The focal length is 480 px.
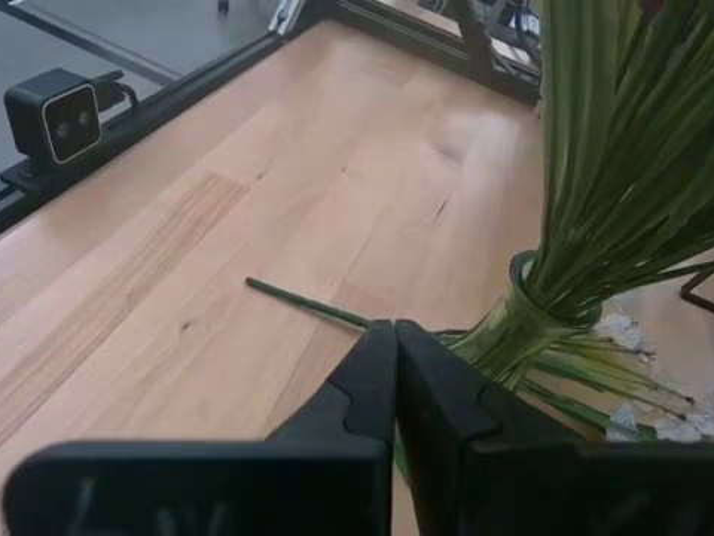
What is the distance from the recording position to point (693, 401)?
0.333 metres

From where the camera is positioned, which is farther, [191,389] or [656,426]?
[656,426]

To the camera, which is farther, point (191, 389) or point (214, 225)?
point (214, 225)

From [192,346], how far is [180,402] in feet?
0.108

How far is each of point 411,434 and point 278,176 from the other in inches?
12.26

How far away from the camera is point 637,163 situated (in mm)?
121

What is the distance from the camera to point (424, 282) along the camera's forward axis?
338 mm

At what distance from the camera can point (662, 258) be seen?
13.5 centimetres

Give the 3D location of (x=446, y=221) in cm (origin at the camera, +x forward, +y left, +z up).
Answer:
(39.2, -7.3, 3.8)

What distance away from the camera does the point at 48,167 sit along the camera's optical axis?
0.964 ft

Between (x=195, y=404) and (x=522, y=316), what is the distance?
0.161 meters

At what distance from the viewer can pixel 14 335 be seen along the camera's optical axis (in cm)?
23.2

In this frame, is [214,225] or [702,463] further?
[214,225]

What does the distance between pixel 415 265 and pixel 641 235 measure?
0.716 ft

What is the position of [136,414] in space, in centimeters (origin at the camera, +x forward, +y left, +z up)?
(22.4, 10.5, -6.9)

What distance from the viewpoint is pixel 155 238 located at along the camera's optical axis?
0.976ft

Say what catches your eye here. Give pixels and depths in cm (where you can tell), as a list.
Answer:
- wooden tabletop [170, 283]: 27.8 cm
- loose stem [311, 304]: 29.6 cm
- green glass vase [513, 322]
- flowers [646, 134]: 11.7 cm

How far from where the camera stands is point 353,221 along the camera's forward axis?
1.183ft
